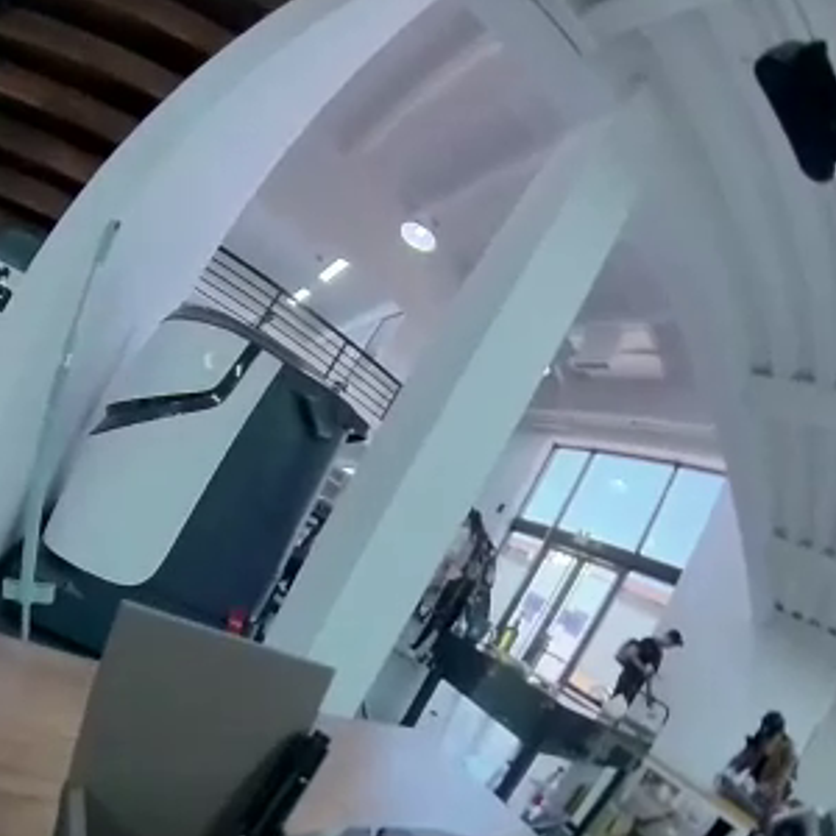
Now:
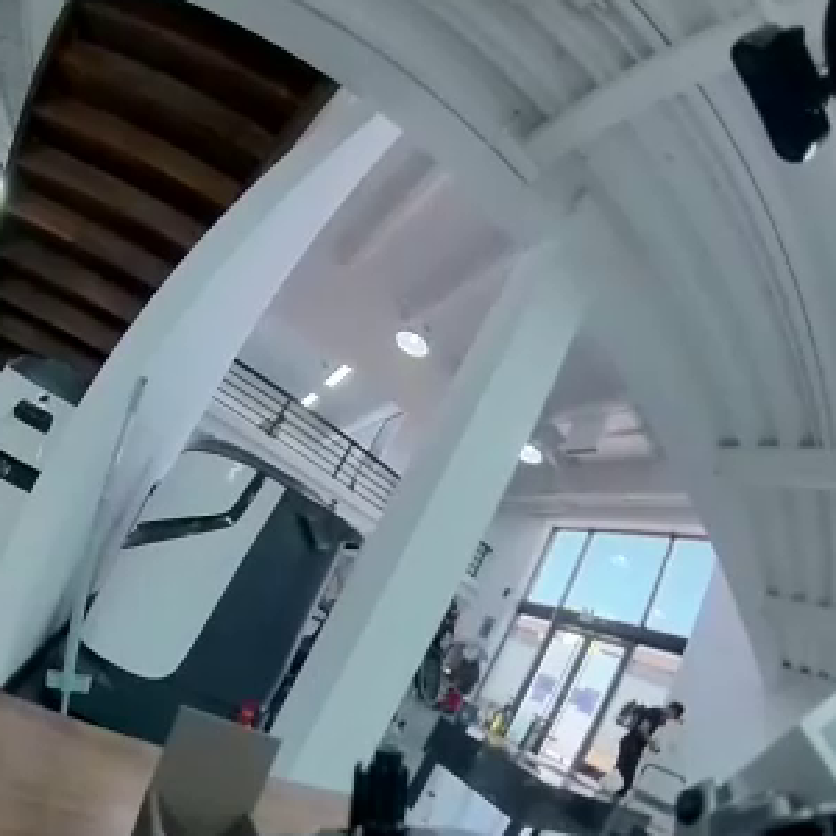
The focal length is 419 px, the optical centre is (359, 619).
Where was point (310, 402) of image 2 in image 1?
[302, 297]
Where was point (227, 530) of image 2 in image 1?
[213, 411]
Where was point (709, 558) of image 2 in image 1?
[714, 491]
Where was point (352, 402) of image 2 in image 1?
[348, 299]
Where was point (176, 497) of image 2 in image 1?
[154, 372]
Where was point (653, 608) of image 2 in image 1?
[649, 537]
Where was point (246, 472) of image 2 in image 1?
[237, 343]
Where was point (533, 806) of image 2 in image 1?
[548, 733]
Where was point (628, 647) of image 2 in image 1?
[620, 573]
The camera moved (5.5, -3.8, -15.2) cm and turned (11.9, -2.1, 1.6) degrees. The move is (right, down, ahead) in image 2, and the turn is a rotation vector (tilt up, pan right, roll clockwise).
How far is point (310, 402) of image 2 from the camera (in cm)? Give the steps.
Match in image 1: (302, 297)
Lens distortion: too large to triangulate
Depth by eye ~ 680.2 cm
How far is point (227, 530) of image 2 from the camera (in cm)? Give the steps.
Match in image 1: (213, 411)
Lens distortion: too large to triangulate
Depth by eye ~ 129.9 cm
